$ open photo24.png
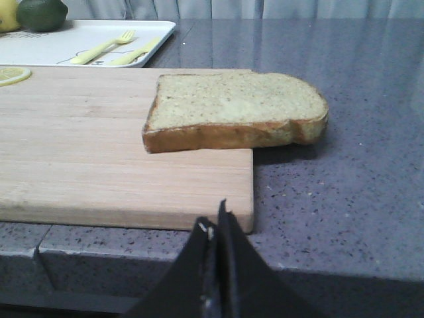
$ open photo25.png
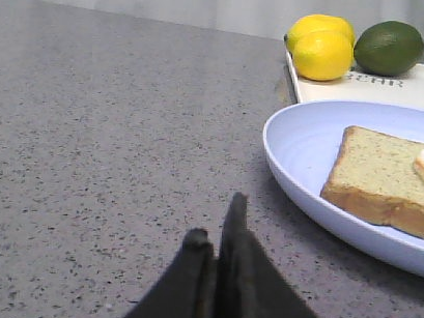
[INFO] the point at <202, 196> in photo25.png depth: 31 cm
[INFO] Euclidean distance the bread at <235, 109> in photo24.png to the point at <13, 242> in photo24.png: 17 cm
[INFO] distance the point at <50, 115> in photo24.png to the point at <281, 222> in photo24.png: 22 cm
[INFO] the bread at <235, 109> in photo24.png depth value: 26 cm
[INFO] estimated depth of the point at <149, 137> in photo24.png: 23 cm
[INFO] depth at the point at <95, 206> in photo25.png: 28 cm
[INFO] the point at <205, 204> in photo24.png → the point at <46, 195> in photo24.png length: 10 cm
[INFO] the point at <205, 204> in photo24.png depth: 19 cm
